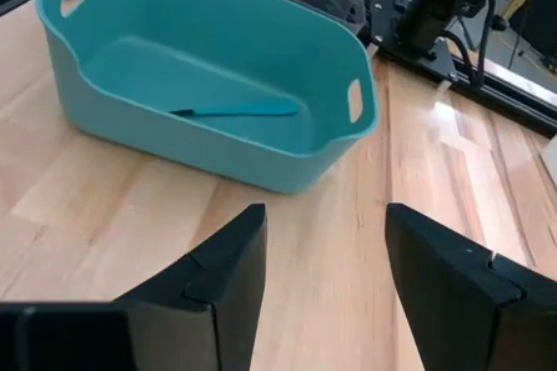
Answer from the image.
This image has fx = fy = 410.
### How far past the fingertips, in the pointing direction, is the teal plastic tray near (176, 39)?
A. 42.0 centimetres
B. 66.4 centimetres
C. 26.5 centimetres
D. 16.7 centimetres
C. 26.5 centimetres

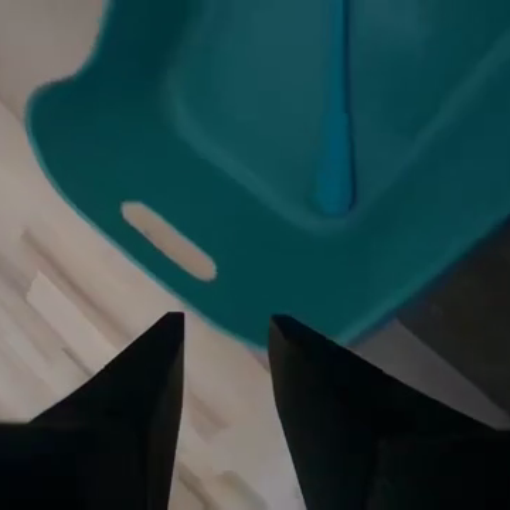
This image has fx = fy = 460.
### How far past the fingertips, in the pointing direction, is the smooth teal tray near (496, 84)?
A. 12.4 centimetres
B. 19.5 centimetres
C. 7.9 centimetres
C. 7.9 centimetres

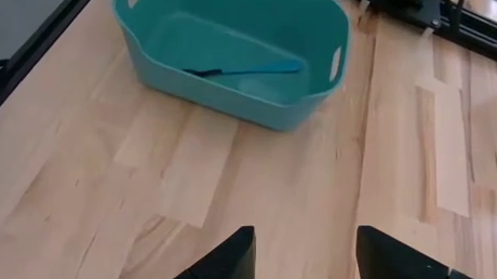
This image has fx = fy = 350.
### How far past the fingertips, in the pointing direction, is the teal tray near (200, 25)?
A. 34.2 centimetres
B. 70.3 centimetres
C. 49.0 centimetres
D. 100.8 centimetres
A. 34.2 centimetres

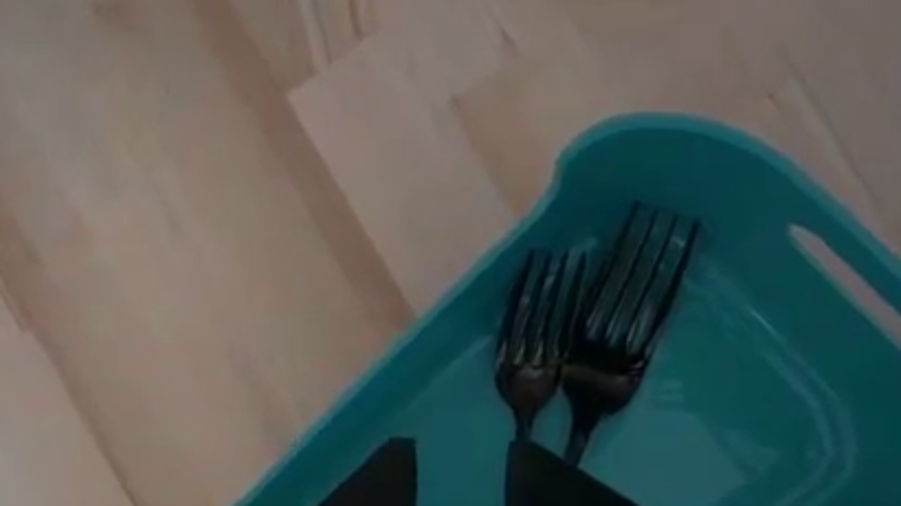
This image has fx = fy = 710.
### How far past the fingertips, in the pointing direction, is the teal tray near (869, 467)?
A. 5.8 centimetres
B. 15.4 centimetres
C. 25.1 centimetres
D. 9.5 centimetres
D. 9.5 centimetres

